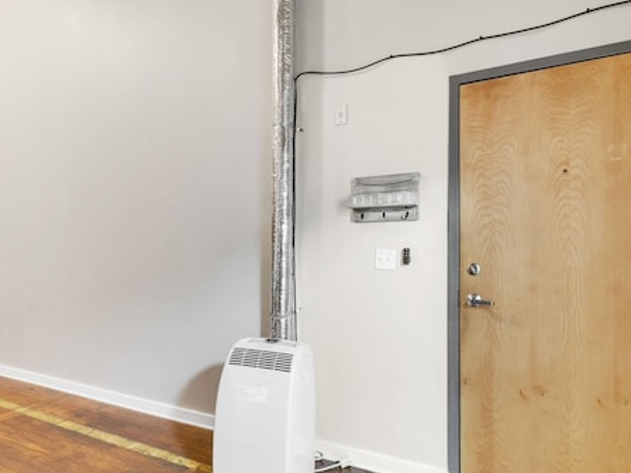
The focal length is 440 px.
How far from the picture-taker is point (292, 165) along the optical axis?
258 centimetres

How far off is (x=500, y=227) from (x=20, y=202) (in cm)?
405

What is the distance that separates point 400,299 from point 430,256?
0.91ft

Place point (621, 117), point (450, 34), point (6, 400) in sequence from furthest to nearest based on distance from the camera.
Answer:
point (6, 400) > point (450, 34) > point (621, 117)

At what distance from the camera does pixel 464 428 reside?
2.24 metres

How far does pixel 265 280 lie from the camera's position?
2.85 m

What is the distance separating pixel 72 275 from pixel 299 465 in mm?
2656

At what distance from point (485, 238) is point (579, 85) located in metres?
0.79

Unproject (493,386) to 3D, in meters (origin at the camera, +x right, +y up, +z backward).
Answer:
(0.88, -0.75, -2.20)

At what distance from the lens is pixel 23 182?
13.0 feet

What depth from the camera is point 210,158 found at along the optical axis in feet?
10.1

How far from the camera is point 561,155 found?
2108 mm

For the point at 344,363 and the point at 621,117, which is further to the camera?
the point at 344,363

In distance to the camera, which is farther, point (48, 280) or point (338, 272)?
point (48, 280)

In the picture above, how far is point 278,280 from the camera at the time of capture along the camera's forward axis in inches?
96.4

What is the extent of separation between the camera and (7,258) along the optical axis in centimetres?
404

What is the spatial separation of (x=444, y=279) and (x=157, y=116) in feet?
7.81

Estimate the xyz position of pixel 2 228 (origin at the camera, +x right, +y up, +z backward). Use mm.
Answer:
(-2993, 71, -4091)

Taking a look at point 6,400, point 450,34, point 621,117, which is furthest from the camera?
point 6,400

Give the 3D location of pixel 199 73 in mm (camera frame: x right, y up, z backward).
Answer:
(-824, 1142, -3143)

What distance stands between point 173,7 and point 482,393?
324 cm

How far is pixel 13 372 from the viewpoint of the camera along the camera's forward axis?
3.95m
